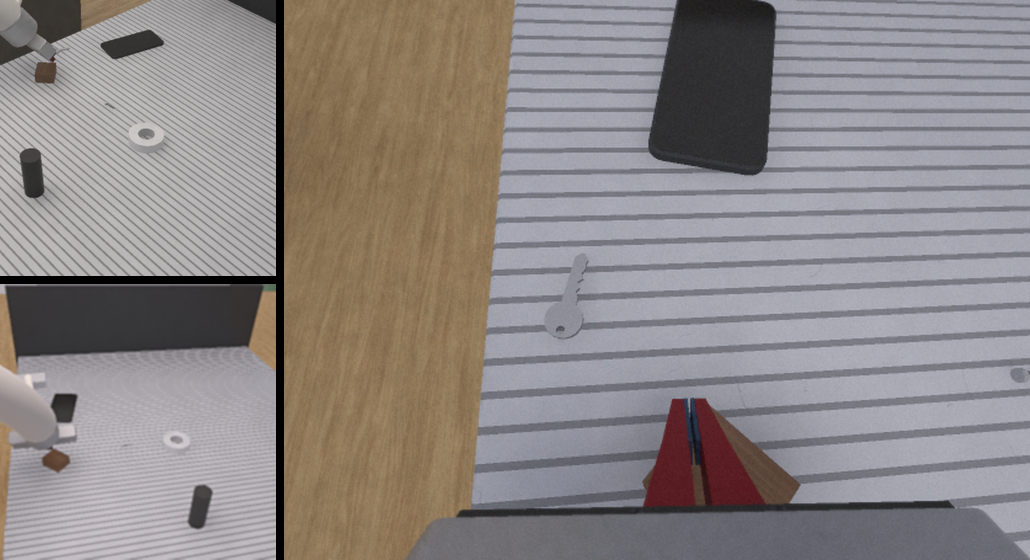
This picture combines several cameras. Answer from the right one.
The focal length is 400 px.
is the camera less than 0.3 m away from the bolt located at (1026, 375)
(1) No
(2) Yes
(2)
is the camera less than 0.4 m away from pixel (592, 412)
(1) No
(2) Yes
(2)
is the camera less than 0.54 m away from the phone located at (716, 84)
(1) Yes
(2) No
(1)
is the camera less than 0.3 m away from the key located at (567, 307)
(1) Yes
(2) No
(1)
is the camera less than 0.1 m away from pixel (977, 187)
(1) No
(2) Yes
(1)
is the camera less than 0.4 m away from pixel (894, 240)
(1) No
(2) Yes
(2)
